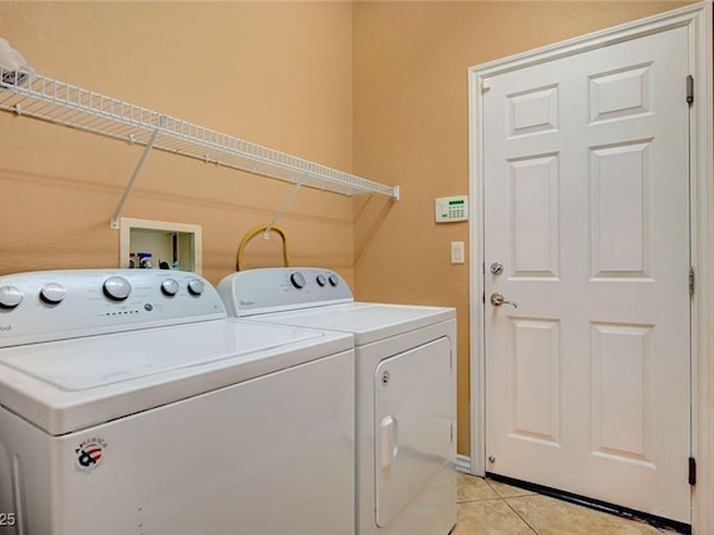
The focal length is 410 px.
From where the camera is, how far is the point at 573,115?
1929mm

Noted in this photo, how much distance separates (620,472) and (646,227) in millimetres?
1079

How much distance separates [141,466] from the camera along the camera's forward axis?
62 centimetres

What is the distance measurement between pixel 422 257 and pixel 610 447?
4.06ft

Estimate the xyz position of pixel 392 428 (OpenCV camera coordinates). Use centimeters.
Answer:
(10, 48, 123)

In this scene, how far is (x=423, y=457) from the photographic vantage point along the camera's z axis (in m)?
1.40

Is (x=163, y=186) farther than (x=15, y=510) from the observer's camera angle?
Yes

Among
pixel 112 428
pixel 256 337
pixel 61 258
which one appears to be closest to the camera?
pixel 112 428

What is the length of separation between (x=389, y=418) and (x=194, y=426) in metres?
0.66

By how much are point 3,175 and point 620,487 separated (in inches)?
101

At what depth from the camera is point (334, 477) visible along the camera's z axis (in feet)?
3.32

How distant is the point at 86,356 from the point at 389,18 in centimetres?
243

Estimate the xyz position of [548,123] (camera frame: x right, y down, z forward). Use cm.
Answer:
(92, -69, 199)

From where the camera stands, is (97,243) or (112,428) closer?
(112,428)

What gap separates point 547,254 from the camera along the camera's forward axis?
1.99 m

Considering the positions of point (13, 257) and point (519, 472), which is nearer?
point (13, 257)

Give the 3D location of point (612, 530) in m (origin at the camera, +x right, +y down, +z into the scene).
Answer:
(1.05, 1.08, 1.71)

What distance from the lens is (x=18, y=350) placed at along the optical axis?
2.84 ft

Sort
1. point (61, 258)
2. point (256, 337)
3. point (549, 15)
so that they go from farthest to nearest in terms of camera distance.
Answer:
point (549, 15)
point (61, 258)
point (256, 337)

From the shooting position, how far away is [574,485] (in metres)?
1.93

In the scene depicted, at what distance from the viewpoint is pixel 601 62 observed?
187cm

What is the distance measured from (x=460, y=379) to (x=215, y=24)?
204cm

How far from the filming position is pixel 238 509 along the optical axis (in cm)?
76
